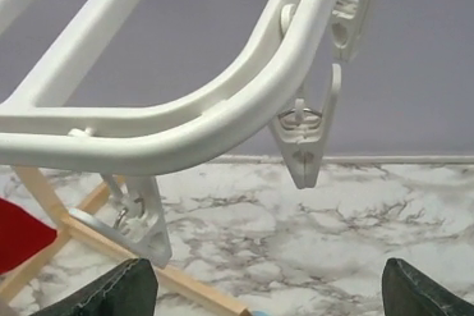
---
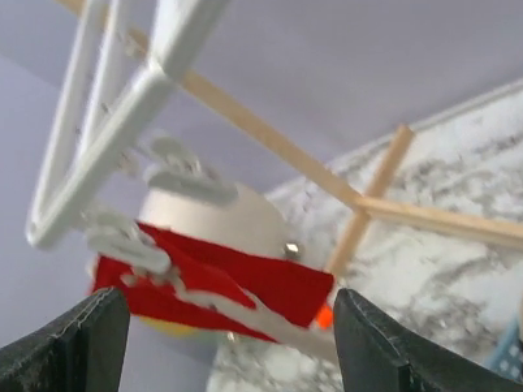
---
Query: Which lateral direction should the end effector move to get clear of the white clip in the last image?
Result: right
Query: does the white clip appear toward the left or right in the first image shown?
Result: right
